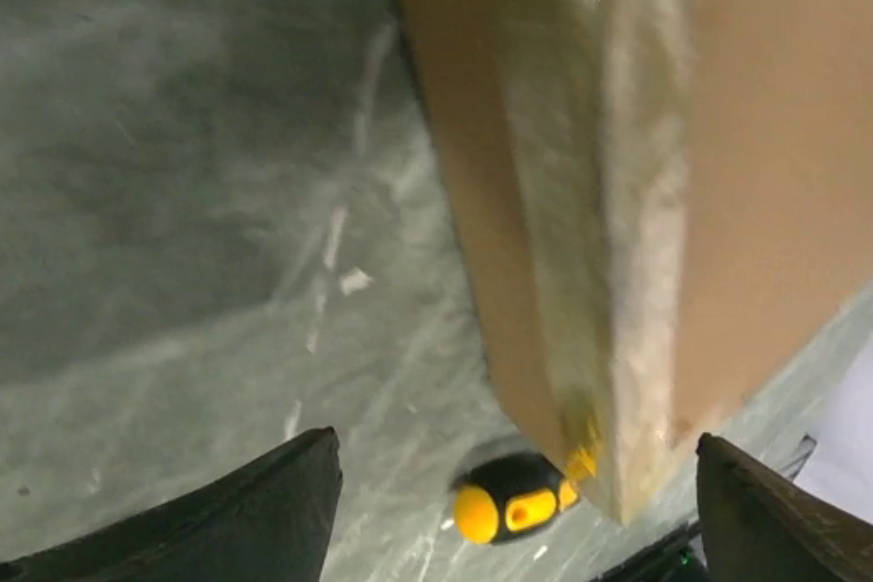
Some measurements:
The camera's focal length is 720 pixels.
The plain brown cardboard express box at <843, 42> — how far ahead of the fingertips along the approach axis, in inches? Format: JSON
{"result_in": 3.1}
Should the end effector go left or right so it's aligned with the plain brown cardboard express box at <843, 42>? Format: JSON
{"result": "right"}
